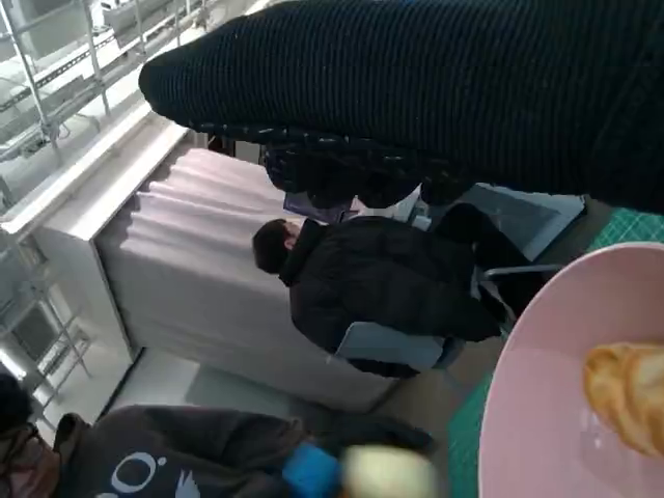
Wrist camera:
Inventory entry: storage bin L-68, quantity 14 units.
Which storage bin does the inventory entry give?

L-68

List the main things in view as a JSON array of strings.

["person in a black coat", "person in a dark printed top", "chair", "pink dish", "golden bread-like item", "green mat", "windows", "metal scaffolding", "dark ribbed object"]

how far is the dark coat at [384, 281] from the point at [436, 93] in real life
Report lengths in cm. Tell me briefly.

About 112.7 cm apart.

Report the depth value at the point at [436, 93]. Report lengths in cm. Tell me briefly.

Maybe 6.8 cm.

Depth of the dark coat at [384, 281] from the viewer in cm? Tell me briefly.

118.0 cm from the camera.

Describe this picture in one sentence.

A sideways view of a room shows a person in a black coat sitting on a chair, another person in a dark printed top, a pink dish with a golden bread-like item, and windows with metal scaffolding outside.

